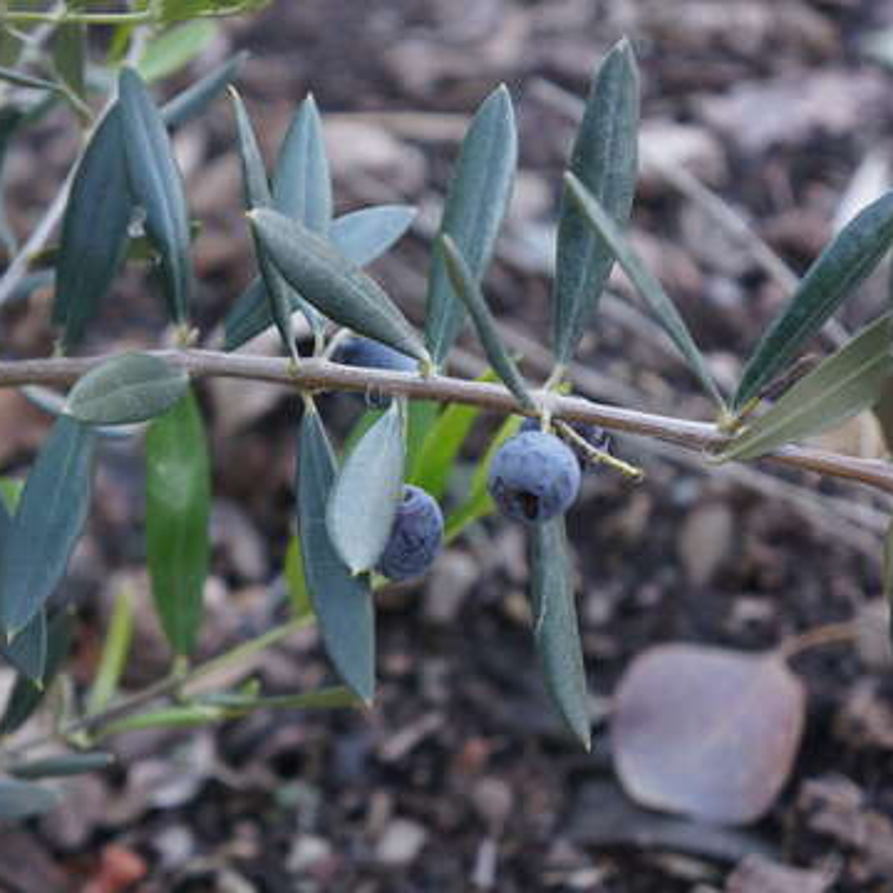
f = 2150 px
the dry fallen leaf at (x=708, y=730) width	0.04 meters
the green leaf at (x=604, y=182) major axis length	0.05 meters
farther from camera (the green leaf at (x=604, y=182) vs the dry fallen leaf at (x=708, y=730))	the dry fallen leaf
